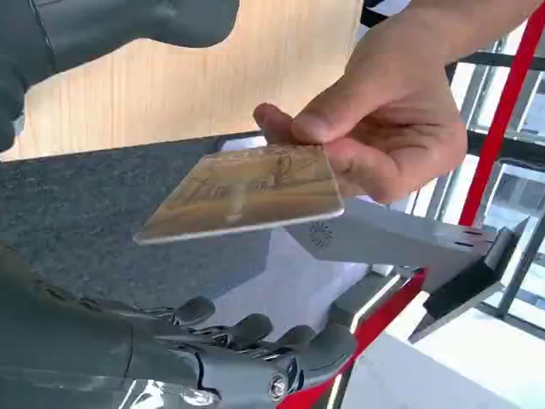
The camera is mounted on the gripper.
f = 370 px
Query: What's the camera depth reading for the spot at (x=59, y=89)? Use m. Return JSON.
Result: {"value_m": 0.26}
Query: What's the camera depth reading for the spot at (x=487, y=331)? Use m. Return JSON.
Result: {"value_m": 2.67}
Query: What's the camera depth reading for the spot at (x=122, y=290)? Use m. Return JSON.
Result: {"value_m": 1.35}
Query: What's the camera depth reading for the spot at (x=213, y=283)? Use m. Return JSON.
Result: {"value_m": 1.75}
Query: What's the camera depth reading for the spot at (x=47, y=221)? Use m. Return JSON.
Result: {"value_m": 1.03}
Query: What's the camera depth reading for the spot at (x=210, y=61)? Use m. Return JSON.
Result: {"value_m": 0.35}
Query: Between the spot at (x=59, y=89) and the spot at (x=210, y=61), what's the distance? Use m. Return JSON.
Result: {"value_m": 0.15}
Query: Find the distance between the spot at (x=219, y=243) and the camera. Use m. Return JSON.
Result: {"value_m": 1.67}
